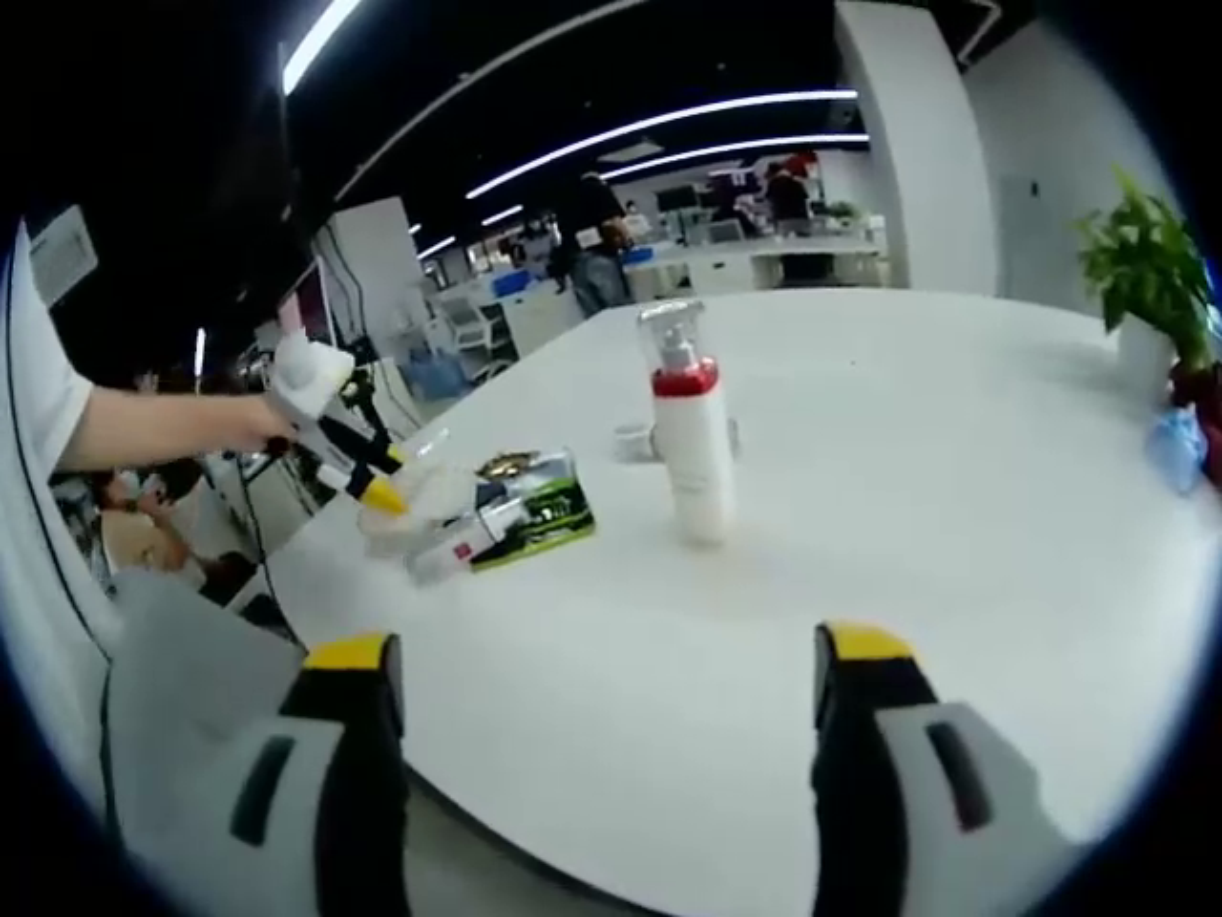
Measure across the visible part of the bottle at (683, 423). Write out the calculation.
Physical span ≈ 4.4 cm
Endpoints: (655, 428), (725, 418)
Span in the image = √((725 − 655)² + (428 − 418)²) = 71 px
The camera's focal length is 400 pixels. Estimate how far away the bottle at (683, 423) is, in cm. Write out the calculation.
Distance = focal length × physical span / span in the image = 400 × 4.4 / 71 = 24.8 cm
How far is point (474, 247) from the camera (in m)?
4.790
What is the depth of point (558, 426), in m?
0.533
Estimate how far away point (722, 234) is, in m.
3.514
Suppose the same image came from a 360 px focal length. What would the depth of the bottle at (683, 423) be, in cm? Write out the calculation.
Distance = focal length × physical span / span in the image = 360 × 4.4 / 71 = 22.3 cm
